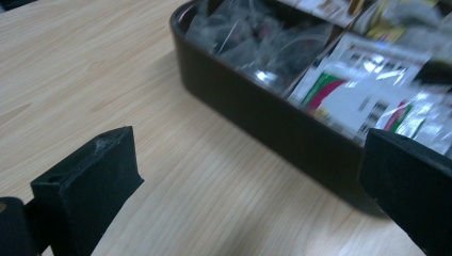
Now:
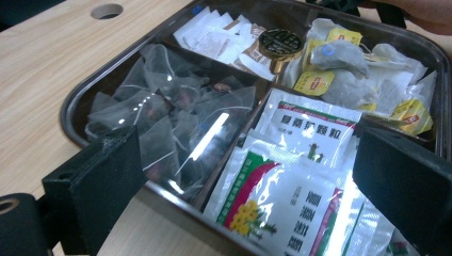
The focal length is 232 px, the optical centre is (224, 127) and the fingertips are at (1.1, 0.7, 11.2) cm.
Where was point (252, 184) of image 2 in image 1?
[324, 94]
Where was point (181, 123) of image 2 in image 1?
[263, 47]
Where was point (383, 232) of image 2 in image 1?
[442, 136]
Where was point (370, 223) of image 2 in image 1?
[432, 129]
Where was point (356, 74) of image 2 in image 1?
[427, 28]
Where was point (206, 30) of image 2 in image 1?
out of view
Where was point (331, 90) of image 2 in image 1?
[400, 40]
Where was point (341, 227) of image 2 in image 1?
[404, 129]
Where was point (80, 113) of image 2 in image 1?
[184, 24]
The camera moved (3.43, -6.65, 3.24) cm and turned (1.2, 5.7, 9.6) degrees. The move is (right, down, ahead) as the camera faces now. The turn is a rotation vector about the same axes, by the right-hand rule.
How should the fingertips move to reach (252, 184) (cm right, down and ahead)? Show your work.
In image 1: (324, 94)
Lens distortion: small
With the camera's turn undone = (324, 94) rotated by (-1.2, -5.7, -9.6) degrees = (291, 86)
Shift in y = 86 - 184 = -98 px
Pixels from centre = 86 - 127 = -41 px
Depth = (focal length * move down - pixels from centre * move ahead) / shift = (232 * (-6.65) - (-41) * 3.24) / (-98) = (-1542.8 - (-132.84)) / (-98) = -1409.96 / (-98) = 14.4 cm
Right of the camera = (x - centre x) * depth / focal length = (252 - 224) * 14.4 / 232 = 1.7 cm
Down from the camera = (y - centre y) * depth / focal length = (184 - 127) * 14.4 / 232 = 3.5 cm
Offset = (right, down, depth) - fingertips = (1.7, 3.5, 14.4) - (1.1, 0.7, 11.2) = (0.6, 2.8, 3.2) cm
If I closed now, would that point be between the fingertips? no
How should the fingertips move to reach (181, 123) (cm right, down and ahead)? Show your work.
In image 1: (263, 47)
Lens distortion: small
With the camera's turn undone = (263, 47) rotated by (-1.2, -5.7, -9.6) degrees = (226, 50)
Shift in y = 50 - 123 = -73 px
Pixels from centre = 50 - 127 = -77 px
Depth = (focal length * move down - pixels from centre * move ahead) / shift = (232 * (-6.65) - (-77) * 3.24) / (-73) = (-1542.8 - (-249.48)) / (-73) = -1293.32 / (-73) = 17.7 cm
Right of the camera = (x - centre x) * depth / focal length = (181 - 224) * 17.7 / 232 = -3.3 cm
Down from the camera = (y - centre y) * depth / focal length = (123 - 127) * 17.7 / 232 = -0.3 cm
Offset = (right, down, depth) - fingertips = (-3.3, -0.3, 17.7) - (1.1, 0.7, 11.2) = (-4.4, -1.0, 6.5) cm
If I closed now, would that point be between the fingertips? no
